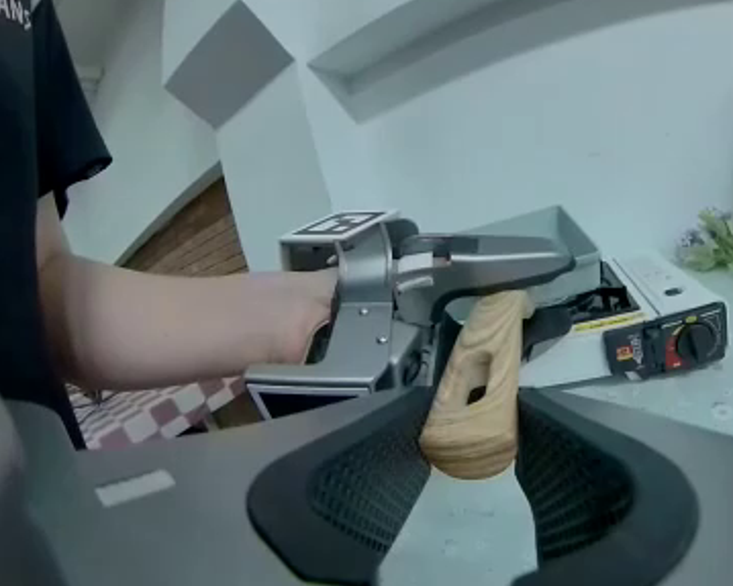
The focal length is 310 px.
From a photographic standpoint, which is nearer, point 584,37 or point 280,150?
point 584,37

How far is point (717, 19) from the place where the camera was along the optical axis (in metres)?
0.205

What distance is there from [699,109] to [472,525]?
0.836 metres

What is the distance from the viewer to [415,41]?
642mm

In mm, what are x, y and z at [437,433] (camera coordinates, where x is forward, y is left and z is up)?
(96, -21, -46)

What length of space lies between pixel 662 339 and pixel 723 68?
69.2 centimetres

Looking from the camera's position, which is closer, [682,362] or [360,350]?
[360,350]

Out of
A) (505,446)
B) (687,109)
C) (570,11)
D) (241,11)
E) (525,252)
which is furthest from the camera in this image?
(241,11)

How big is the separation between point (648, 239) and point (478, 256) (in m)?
0.643

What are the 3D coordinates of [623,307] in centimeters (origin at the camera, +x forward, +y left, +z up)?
(25.7, -27.2, -2.6)

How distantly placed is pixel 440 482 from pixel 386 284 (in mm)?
227

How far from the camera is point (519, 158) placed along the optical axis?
59.4 cm

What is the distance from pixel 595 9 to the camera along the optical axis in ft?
1.227

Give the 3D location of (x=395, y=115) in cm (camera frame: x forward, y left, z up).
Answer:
(73.9, -5.3, 46.7)

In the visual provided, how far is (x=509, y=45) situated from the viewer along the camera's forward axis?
20.42 inches

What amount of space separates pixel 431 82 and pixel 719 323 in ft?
2.546

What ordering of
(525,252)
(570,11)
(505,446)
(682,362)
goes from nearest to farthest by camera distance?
(505,446) < (525,252) < (682,362) < (570,11)

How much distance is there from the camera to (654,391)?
220 mm

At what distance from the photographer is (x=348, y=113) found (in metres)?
0.775

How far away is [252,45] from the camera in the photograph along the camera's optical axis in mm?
630

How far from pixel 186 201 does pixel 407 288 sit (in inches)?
58.84

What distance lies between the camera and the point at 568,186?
1.805 feet

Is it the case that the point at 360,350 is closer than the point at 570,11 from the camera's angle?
Yes
